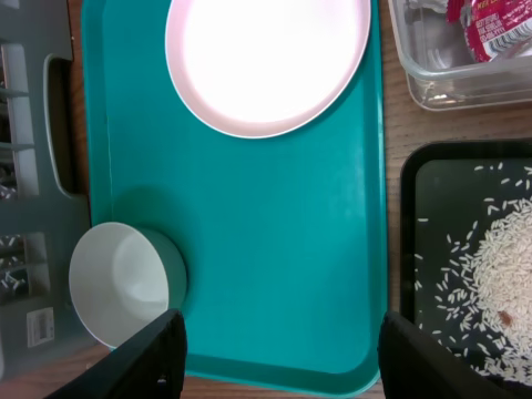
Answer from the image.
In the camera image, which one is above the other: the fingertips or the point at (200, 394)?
the fingertips
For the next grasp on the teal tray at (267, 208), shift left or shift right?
left
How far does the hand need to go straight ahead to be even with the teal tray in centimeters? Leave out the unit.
22.2
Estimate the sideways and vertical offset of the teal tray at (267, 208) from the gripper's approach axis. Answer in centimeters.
left by 1.3, down by 7.4
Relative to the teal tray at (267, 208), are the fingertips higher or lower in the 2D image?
lower
